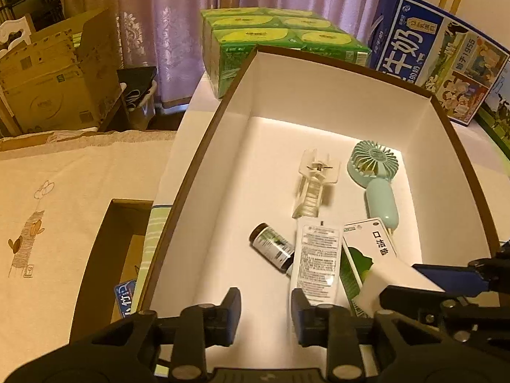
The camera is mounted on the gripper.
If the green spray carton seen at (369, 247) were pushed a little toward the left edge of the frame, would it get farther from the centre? no
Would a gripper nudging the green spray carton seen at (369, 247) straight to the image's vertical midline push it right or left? left
